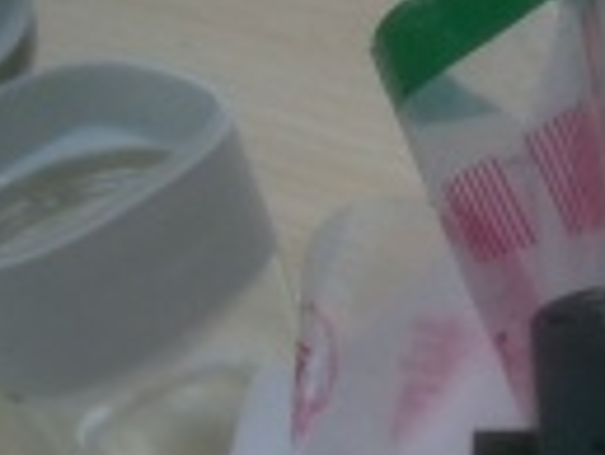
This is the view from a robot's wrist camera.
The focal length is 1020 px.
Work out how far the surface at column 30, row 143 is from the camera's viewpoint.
272 mm
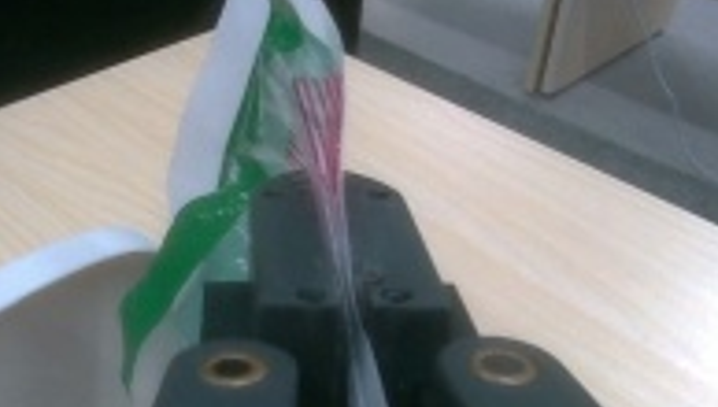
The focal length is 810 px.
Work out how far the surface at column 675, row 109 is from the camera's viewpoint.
2021 mm
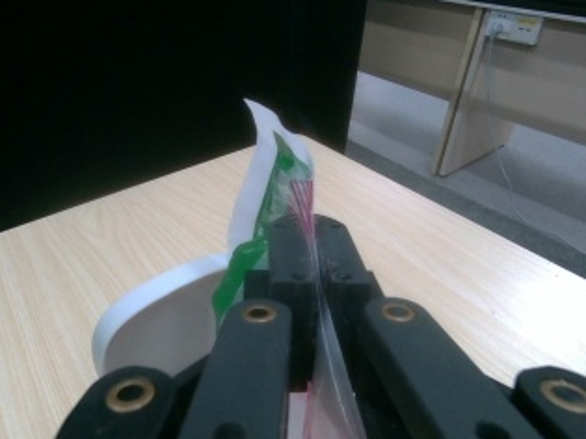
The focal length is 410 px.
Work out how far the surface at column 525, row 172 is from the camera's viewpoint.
2018 mm
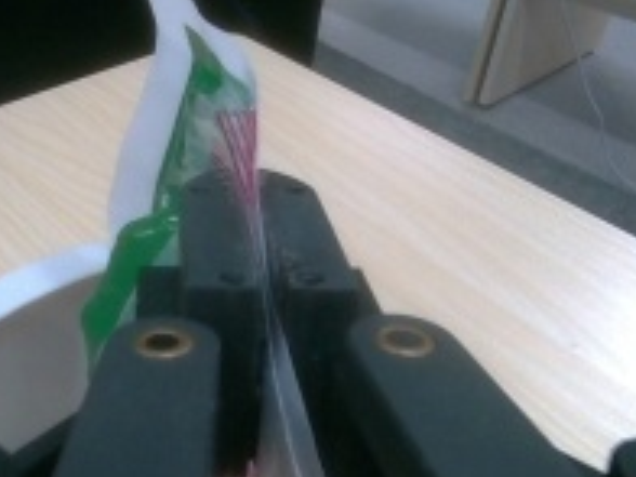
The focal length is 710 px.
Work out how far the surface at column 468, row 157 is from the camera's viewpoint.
538 mm
